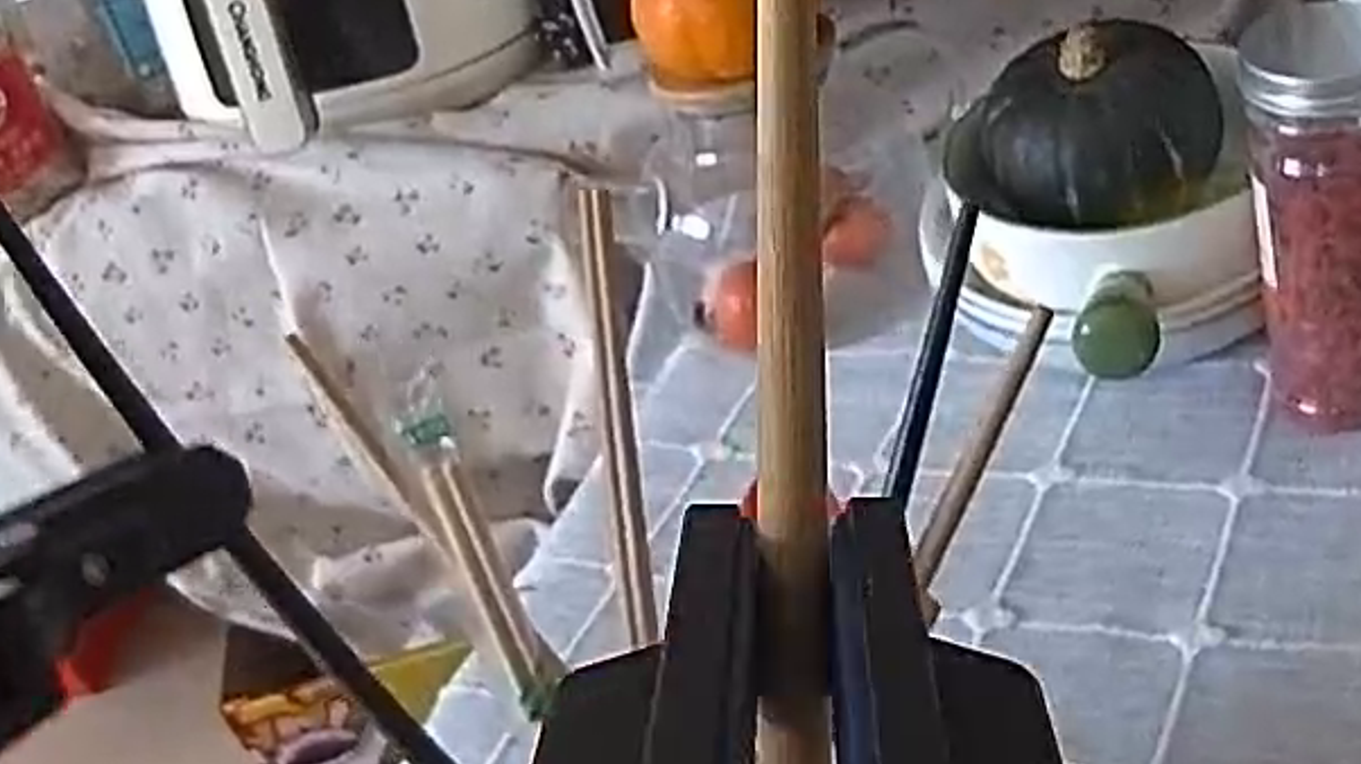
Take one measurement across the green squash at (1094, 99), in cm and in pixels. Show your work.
Actual span ~ 8.3 cm
Edge pixels: (1094, 21), (1094, 229)
Span in the image = 229 - 21 = 208 px
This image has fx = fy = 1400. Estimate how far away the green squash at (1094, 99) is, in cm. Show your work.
Depth = focal length * actual span / span in the image = 1400 * 8.3 / 208 = 55.9 cm
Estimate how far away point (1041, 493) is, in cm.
49.1
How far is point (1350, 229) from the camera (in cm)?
43.2
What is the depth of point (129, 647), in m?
1.029
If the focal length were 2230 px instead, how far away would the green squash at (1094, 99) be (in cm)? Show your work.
Depth = focal length * actual span / span in the image = 2230 * 8.3 / 208 = 89.0 cm
